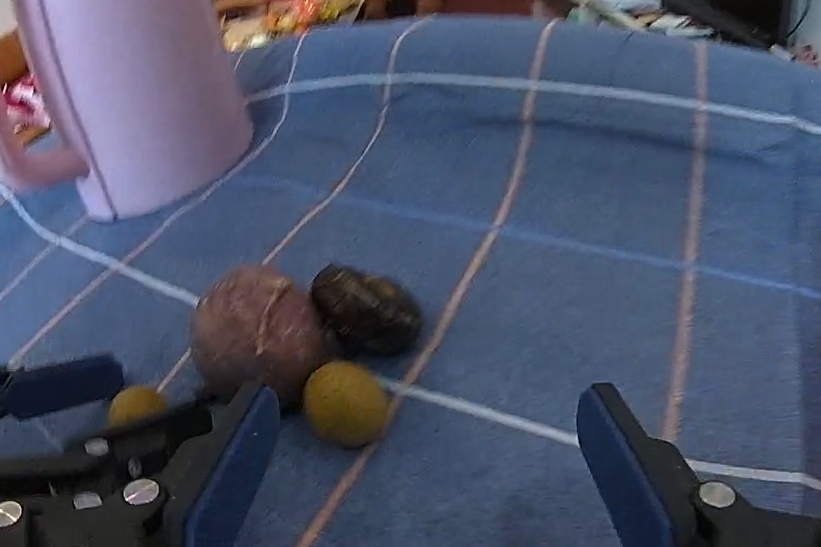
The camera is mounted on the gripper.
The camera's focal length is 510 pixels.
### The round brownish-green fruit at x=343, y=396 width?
roughly 26 mm

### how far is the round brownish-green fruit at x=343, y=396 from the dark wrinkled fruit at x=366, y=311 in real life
~31 mm

